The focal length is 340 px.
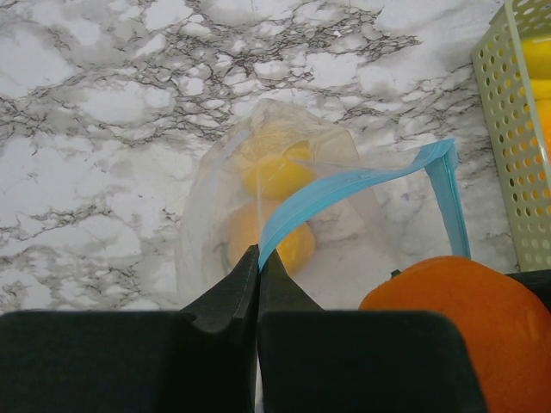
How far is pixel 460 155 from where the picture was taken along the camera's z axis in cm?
35.7

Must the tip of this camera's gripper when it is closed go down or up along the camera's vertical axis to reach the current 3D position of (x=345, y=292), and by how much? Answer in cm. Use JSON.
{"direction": "down", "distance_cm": 6.9}

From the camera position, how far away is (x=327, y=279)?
36.3cm

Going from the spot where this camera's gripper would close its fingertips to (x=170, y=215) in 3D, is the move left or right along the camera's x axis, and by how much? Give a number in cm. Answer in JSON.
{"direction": "left", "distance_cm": 11.5}

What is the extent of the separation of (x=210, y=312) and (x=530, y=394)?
0.098 meters

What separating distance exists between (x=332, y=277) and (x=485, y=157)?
207mm

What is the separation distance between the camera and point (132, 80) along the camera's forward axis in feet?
1.293

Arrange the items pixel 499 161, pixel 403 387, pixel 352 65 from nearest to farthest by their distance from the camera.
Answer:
pixel 403 387, pixel 499 161, pixel 352 65

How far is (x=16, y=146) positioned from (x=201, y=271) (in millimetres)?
274

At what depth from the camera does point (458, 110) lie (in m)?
0.360

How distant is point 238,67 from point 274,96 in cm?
5.4

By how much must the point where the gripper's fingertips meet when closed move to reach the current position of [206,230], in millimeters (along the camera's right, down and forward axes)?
(-74, 3, 227)

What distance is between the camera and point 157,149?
387 mm

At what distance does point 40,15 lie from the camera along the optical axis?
16.10 inches

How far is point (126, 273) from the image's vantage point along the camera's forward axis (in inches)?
15.09

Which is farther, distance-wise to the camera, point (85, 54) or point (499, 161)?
point (85, 54)

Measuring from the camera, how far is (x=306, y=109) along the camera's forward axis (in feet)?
1.227

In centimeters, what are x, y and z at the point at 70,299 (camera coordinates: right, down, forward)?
(-24.2, 10.4, 38.8)

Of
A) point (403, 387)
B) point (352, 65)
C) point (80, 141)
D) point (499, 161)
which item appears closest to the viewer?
point (403, 387)

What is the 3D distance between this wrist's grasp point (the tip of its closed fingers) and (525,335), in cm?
9.8

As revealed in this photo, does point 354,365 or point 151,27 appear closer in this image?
point 354,365

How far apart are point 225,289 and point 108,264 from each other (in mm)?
346

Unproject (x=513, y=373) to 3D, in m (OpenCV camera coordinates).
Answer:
(0.071, 0.049, 0.100)

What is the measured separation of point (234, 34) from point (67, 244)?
0.312m

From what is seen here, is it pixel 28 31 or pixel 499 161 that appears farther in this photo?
pixel 28 31

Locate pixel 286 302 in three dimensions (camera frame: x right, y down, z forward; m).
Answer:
(0.002, 0.023, 0.084)

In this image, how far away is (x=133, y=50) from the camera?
0.396 m
